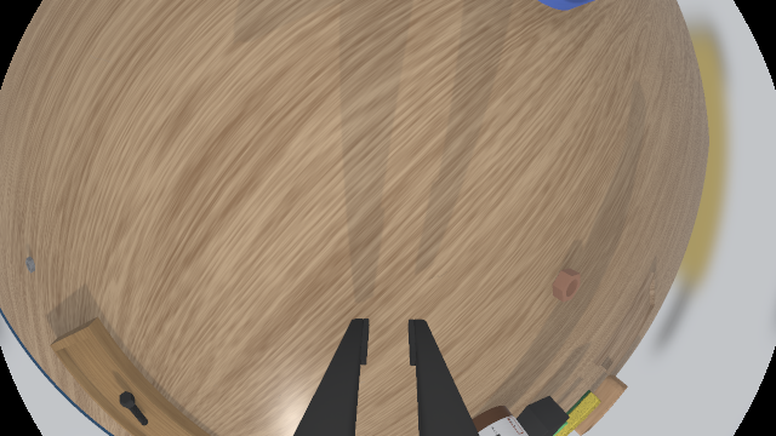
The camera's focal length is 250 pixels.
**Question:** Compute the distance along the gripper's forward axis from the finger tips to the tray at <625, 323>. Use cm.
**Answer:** Around 5.2 cm

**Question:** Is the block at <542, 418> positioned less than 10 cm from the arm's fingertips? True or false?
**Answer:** False

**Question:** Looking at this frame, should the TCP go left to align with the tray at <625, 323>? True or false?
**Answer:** False

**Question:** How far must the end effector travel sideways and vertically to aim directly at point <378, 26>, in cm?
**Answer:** Left by 0.4 cm and up by 11.5 cm

